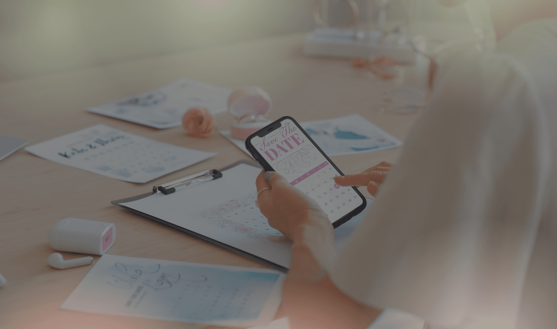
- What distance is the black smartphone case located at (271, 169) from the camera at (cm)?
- about 74.8 cm
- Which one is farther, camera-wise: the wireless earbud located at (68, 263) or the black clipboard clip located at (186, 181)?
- the black clipboard clip
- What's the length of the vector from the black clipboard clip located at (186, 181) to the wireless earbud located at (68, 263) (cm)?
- about 20.6 cm
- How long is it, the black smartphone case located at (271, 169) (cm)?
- about 14.9 cm
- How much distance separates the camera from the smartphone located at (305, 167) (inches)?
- about 30.4 in
